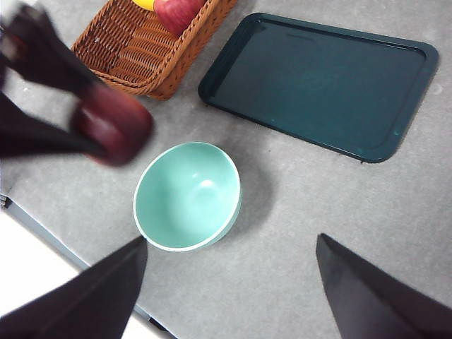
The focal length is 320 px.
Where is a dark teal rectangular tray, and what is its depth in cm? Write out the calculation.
Location: (321, 85)
Endpoints: (226, 42), (417, 110)
Apparent size = sqrt((417 - 226)**2 + (110 - 42)**2) = 203 px
Physical size ~ 27.2 cm
Depth = focal length * physical size / apparent size = 320 * 27.2 / 203 = 42.9 cm
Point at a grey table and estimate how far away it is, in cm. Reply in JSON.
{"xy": [296, 212], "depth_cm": 34.2}
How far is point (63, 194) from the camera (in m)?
0.454
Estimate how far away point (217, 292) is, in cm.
33.4
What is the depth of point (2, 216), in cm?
47.3
